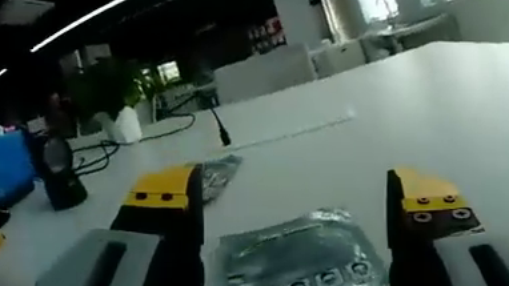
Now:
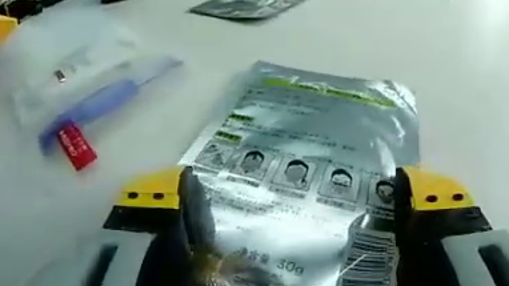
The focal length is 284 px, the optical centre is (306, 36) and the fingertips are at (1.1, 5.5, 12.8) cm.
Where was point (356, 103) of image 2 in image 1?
[307, 233]
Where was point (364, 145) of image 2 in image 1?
[329, 254]
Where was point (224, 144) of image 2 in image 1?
out of view
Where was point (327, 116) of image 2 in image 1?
[294, 248]
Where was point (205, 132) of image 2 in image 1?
out of view
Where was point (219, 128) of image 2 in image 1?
out of view
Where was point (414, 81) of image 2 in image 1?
[343, 198]
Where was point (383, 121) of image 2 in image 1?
[332, 234]
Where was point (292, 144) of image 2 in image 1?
[284, 275]
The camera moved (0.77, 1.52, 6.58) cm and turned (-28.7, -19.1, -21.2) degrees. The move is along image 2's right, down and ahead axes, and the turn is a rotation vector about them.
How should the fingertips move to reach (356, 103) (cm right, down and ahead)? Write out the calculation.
Match in image 1: (307, 233)
Lens distortion: too large to triangulate
Depth by eye ~ 16.7 cm
Right of the camera ~ 3.1 cm
Down from the camera ~ 4.0 cm
From the fingertips = (right, down, depth) - fingertips = (3.1, 4.0, 16.7) - (1.1, 5.5, 12.8) = (2.0, -1.5, 3.9) cm
Between the fingers? no
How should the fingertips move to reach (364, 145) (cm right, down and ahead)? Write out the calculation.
Match in image 1: (329, 254)
Lens distortion: too large to triangulate
Depth by eye ~ 13.6 cm
Right of the camera ~ 3.0 cm
Down from the camera ~ 5.6 cm
From the fingertips = (right, down, depth) - fingertips = (3.0, 5.6, 13.6) - (1.1, 5.5, 12.8) = (1.9, 0.1, 0.8) cm
Between the fingers? maybe
